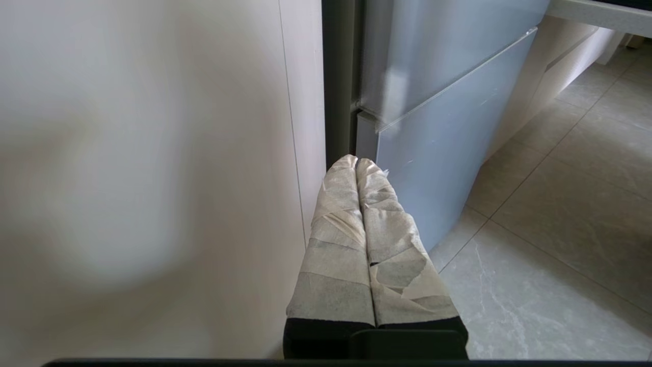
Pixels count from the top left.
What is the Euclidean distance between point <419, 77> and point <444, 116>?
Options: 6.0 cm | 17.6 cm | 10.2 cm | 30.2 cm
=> 17.6 cm
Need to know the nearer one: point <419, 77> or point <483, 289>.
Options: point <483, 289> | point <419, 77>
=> point <419, 77>
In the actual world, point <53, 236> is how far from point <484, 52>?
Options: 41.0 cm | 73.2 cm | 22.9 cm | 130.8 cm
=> 73.2 cm
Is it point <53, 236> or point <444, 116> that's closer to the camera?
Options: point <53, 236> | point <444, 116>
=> point <53, 236>
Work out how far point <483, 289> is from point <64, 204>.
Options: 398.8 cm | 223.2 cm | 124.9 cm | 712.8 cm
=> 124.9 cm
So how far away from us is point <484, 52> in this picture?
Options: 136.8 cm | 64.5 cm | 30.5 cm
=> 64.5 cm
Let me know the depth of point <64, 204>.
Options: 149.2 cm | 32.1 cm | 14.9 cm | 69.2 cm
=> 32.1 cm
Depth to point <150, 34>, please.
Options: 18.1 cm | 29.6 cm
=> 29.6 cm
